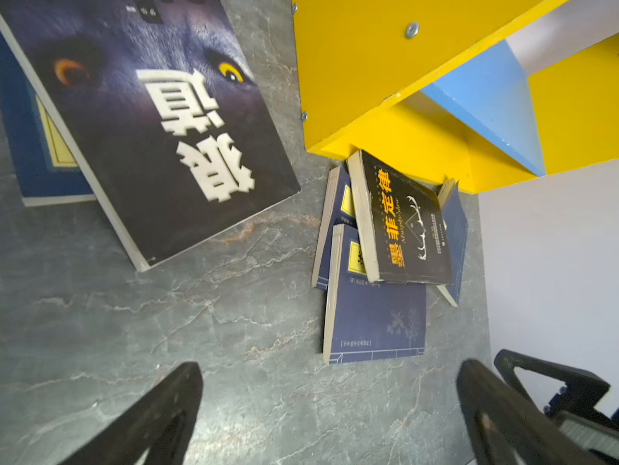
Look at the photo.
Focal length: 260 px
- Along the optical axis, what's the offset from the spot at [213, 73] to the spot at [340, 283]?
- The depth of the spot at [340, 283] exceeds that of the spot at [213, 73] by 5 cm.
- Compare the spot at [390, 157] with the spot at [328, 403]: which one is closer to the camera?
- For the spot at [390, 157] versus the spot at [328, 403], closer to the camera is the spot at [328, 403].
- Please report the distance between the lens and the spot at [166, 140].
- The spot at [166, 140] appears at a camera distance of 18 cm.
